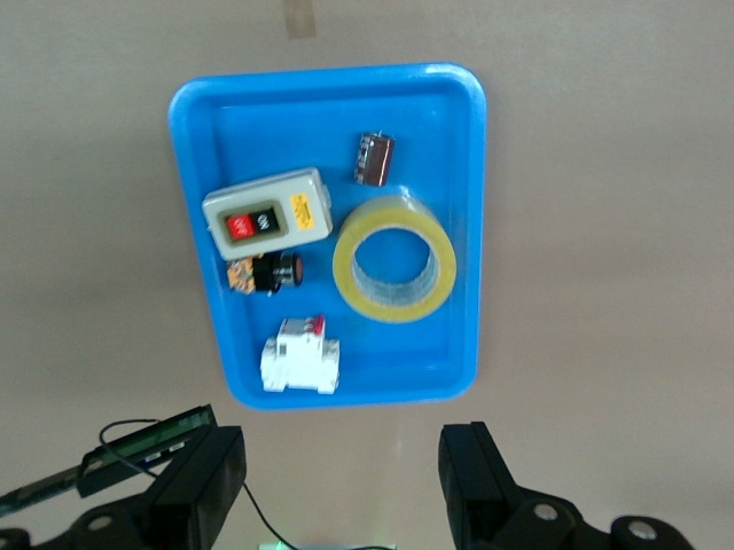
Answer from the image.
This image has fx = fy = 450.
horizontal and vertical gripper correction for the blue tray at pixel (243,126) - left: 10.1cm, up: 17.6cm
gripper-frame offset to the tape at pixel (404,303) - right: 4.1cm, up: 1.9cm, forward: 25.4cm
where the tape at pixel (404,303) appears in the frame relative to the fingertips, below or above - above
